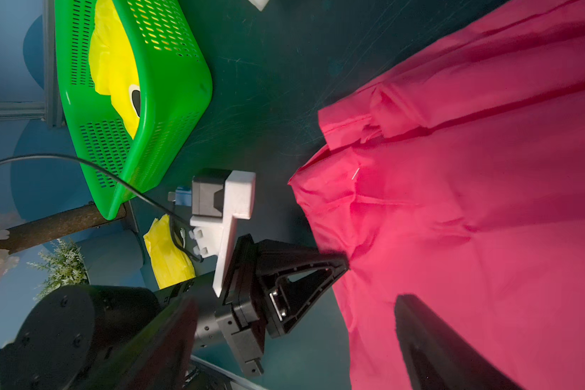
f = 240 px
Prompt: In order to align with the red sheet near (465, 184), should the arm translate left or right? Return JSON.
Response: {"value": "right"}

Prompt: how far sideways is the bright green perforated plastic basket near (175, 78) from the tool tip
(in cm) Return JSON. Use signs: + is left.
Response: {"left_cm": 11.9}

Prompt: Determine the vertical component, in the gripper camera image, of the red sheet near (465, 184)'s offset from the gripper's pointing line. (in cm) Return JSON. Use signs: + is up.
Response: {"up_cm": 2.3}

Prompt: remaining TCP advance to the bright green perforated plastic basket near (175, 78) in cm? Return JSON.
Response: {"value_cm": 20.3}

